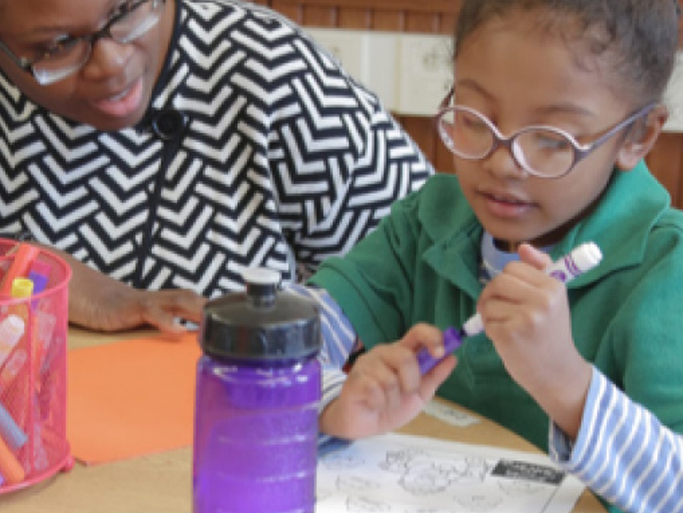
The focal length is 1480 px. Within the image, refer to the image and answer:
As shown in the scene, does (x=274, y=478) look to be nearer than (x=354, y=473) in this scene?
Yes

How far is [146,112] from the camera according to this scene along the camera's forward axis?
64.4 inches

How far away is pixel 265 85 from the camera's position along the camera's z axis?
5.32ft

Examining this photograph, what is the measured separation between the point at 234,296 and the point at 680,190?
7.33ft

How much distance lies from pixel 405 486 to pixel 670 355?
227 mm

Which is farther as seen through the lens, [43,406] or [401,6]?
[401,6]

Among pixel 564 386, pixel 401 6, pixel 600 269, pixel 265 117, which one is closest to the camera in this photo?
pixel 564 386

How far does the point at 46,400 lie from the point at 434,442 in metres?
0.32

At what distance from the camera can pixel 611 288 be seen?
4.11 ft

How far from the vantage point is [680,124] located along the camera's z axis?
2871 mm

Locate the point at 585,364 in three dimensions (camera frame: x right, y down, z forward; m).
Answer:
(0.17, 0.08, 1.06)

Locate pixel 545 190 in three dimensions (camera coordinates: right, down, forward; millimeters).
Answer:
(166, -55, 1223)

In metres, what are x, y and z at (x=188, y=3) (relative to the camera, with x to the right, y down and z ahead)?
(-0.17, -0.29, 1.67)

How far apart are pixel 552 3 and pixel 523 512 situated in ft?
1.36

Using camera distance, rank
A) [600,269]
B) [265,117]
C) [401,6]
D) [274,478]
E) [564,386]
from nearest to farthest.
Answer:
1. [274,478]
2. [564,386]
3. [600,269]
4. [265,117]
5. [401,6]

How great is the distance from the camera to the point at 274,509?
2.83ft

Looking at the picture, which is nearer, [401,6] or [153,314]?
[153,314]

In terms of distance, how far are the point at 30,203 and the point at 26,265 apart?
1.82ft

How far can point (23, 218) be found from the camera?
165cm

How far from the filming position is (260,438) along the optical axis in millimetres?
847

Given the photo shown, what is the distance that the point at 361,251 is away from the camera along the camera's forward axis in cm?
145

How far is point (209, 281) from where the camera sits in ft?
5.34

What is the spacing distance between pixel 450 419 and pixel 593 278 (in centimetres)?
17
